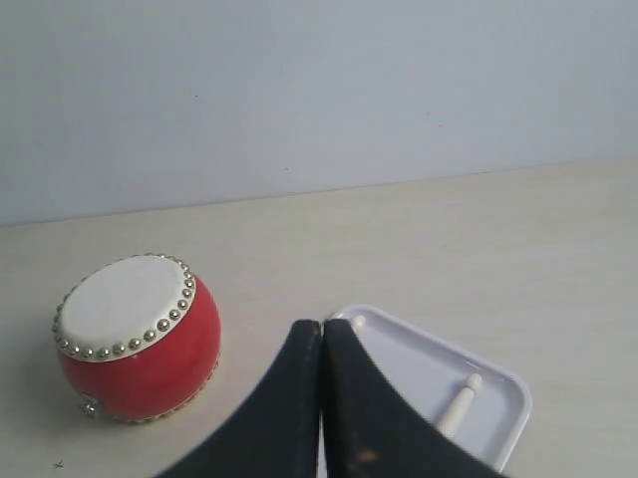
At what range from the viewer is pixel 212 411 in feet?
1.444

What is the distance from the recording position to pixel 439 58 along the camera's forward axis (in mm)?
549

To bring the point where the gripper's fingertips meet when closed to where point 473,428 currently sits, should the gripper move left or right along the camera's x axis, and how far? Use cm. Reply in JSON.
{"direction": "right", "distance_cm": 12.1}

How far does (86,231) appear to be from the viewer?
697 millimetres

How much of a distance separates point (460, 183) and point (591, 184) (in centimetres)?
15.3

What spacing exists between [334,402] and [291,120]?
0.546 m

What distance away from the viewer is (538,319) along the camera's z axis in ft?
1.513

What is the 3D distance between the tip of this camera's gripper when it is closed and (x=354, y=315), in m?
0.384

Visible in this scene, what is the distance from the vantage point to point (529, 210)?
0.584 meters

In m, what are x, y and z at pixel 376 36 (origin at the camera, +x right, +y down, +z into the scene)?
(0.064, -0.199, 0.535)

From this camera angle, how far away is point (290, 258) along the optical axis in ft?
1.913

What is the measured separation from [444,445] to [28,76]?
65.2cm

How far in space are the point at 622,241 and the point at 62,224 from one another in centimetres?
72.0

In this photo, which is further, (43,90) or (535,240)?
(43,90)

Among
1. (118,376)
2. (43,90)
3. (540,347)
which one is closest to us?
(118,376)

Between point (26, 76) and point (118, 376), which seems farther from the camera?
point (26, 76)

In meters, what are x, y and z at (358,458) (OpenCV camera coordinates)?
(0.005, 0.031, 0.064)

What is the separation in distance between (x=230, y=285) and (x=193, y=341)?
144 mm

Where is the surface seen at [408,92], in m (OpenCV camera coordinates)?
(0.107, -0.150, 0.578)

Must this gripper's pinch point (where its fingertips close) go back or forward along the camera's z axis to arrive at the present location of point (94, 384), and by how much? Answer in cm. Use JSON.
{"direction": "forward", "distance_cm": 28.0}

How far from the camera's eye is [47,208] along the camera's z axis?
0.715 meters

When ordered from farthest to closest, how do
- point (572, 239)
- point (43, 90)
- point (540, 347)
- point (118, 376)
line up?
point (43, 90) > point (572, 239) > point (540, 347) > point (118, 376)

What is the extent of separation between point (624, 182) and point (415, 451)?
25.37 inches

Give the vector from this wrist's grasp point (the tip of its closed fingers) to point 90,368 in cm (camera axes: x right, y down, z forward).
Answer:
(-18.2, 8.5, 27.3)

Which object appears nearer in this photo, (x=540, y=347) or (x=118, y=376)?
(x=118, y=376)

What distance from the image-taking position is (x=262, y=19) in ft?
1.725

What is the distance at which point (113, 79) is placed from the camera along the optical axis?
577mm
